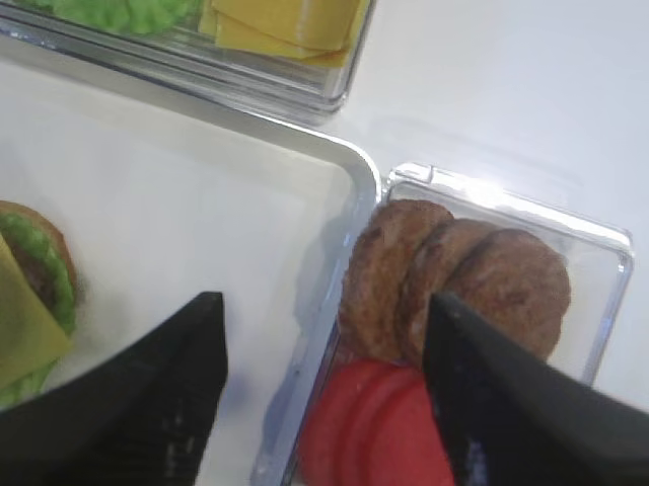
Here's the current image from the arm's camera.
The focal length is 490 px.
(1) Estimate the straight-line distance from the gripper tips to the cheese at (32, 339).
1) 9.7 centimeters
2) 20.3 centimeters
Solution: 2) 20.3 centimeters
